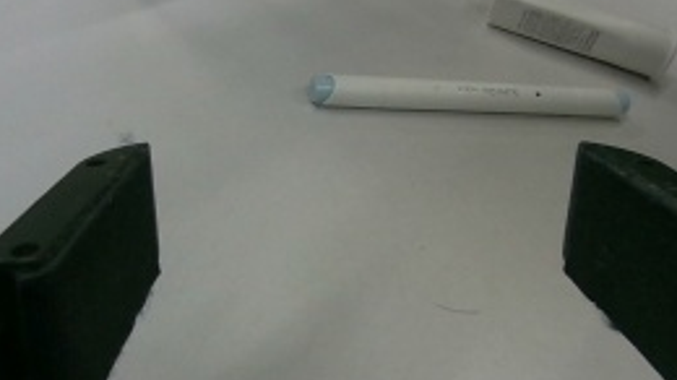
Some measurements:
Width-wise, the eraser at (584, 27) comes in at 2.3 cm.
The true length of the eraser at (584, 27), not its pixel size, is 8.9 cm.
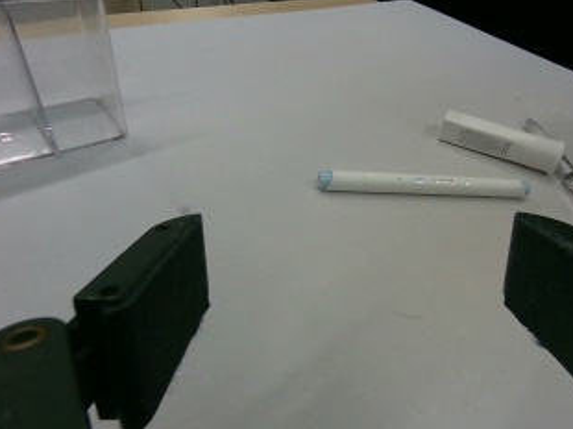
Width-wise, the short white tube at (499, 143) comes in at 2.3 cm.
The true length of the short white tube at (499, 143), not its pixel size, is 8.9 cm.
